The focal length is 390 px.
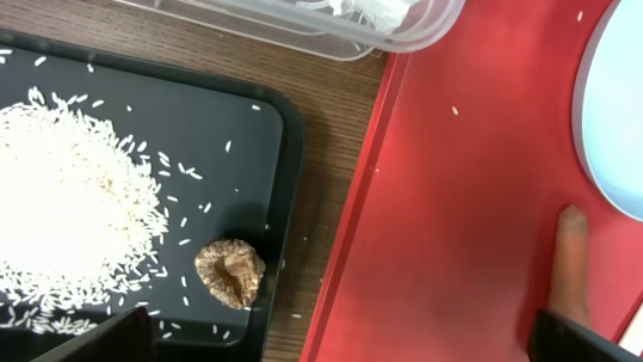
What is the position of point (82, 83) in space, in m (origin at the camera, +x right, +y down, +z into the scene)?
(-0.125, -0.051, 0.211)

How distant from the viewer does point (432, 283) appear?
0.27 m

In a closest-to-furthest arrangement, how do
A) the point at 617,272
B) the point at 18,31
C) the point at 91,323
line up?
the point at 18,31
the point at 91,323
the point at 617,272

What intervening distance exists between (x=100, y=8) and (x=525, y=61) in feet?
0.78

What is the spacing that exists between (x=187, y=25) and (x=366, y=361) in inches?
9.76

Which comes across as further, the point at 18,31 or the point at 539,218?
the point at 539,218

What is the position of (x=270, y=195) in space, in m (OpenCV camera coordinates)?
(-0.031, 0.009, 0.238)

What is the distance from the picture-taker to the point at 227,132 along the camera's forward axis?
0.23 metres

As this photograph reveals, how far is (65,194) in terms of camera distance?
0.22 m

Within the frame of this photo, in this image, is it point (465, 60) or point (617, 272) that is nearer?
point (465, 60)

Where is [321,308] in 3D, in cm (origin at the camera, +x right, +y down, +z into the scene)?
(0.0, 8.7, 26.1)

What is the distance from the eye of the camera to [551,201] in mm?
259

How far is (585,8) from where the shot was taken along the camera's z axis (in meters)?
0.23

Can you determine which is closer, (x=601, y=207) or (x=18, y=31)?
(x=18, y=31)

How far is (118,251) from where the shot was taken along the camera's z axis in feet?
0.77

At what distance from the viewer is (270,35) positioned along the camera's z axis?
8.43 inches

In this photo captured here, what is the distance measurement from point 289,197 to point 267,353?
0.12 m

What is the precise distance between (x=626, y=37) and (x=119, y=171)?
313mm

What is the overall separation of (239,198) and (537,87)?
0.20 meters

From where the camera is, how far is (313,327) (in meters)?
0.27

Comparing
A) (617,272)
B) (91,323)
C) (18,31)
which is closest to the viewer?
(18,31)

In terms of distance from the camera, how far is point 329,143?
23.5 cm

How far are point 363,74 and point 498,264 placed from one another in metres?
0.16
